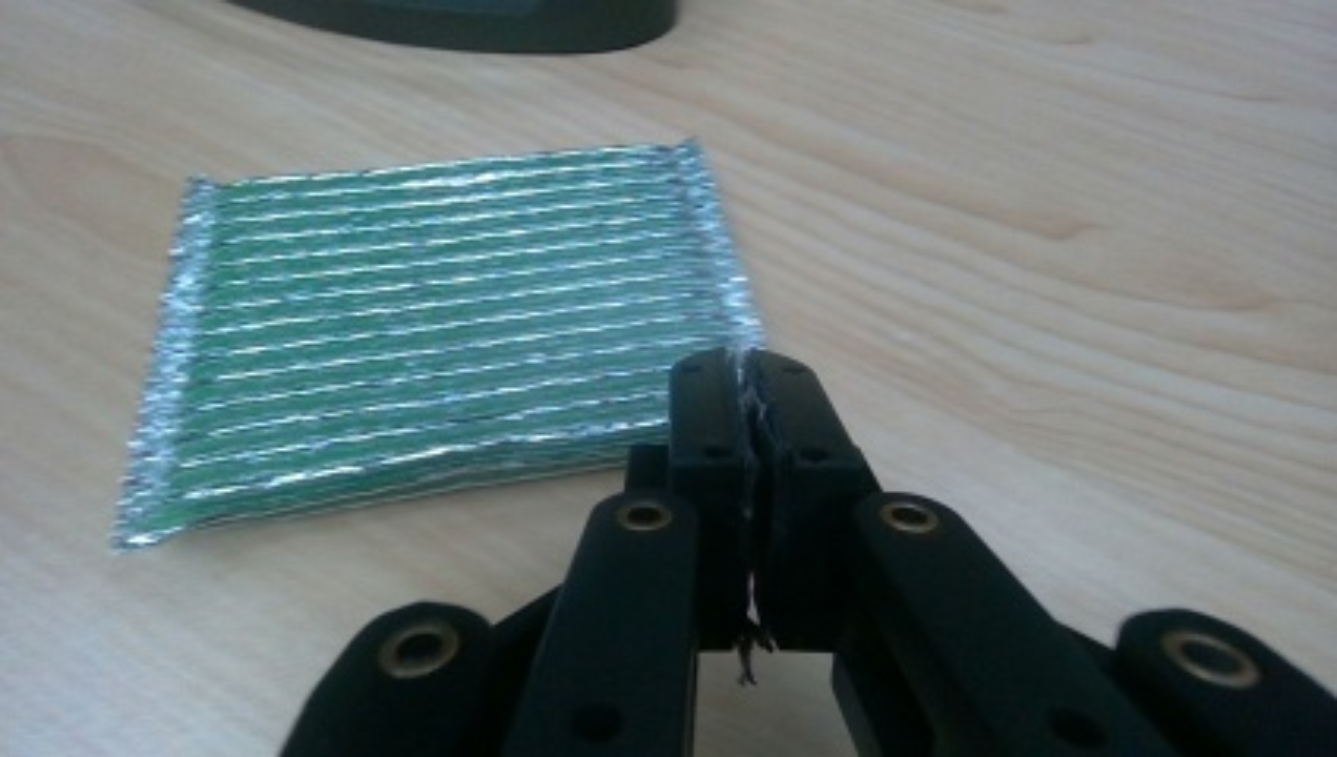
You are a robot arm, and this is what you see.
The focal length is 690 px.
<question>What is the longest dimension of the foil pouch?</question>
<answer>14.2 centimeters</answer>
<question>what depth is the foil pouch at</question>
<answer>16.3 centimeters</answer>
